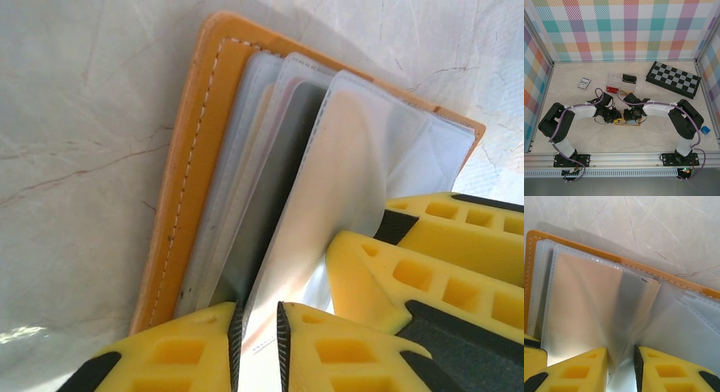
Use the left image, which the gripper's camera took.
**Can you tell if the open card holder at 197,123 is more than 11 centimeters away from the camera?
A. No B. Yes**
A

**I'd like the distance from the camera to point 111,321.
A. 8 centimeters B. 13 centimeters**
A

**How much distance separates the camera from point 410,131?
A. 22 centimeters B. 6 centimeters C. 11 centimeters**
C

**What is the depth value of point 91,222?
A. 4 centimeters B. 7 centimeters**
B

